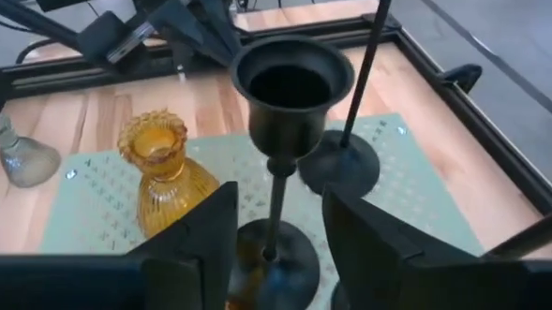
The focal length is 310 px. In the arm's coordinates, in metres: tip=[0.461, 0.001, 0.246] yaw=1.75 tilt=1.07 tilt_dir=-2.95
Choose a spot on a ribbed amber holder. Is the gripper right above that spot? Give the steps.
Ribbed amber holder: pixel (178, 184)
Spot straight below the gripper: (277, 280)
Offset right in the image ~ -0.062 m
Offset up in the image ~ 0.052 m
Image right, in the arm's axes = (cos(yaw), sin(yaw)) = (cos(1.75), sin(1.75)) = (-0.178, 0.984)
Image up, in the arm's axes = (-sin(yaw), cos(yaw)) = (-0.984, -0.178)
Move = offset right * image right + offset up * image up = -0.062 * (-0.178, 0.984) + 0.052 * (-0.984, -0.178) = (-0.040, -0.070) m
Goal = tip + move = (0.461, 0.001) + (-0.040, -0.070) = (0.421, -0.069) m
Length of the move = sqrt((-0.040)**2 + (-0.070)**2) = 0.081 m
Lined up (within 0.02 m)? 0.081 >= 0.02, so no
